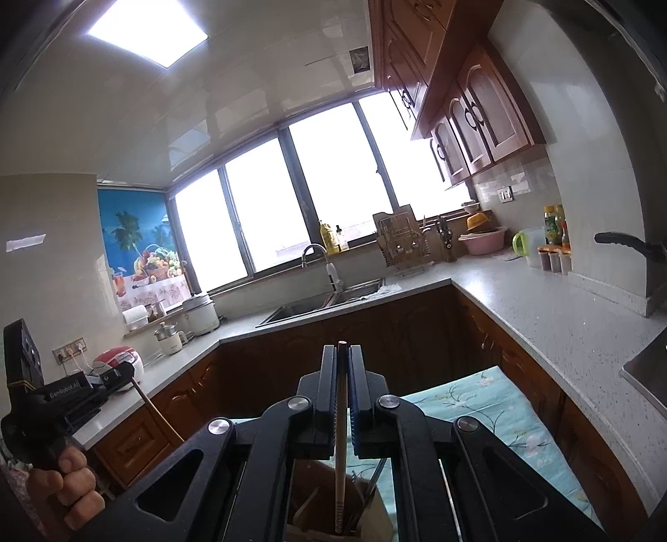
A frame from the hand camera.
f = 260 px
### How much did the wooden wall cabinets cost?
The photo cannot show that.

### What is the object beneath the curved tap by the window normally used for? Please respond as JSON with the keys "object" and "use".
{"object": "sink", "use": "washing dishes, food and hands"}

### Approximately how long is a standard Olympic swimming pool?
50 metres

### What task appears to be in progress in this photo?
A gripper appears to be handling a thin stick, such as a chopstick, at a container on the cloth-covered surface.

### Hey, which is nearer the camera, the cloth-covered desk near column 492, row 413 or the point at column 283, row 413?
point at column 283, row 413

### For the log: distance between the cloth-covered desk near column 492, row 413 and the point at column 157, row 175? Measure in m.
2.44

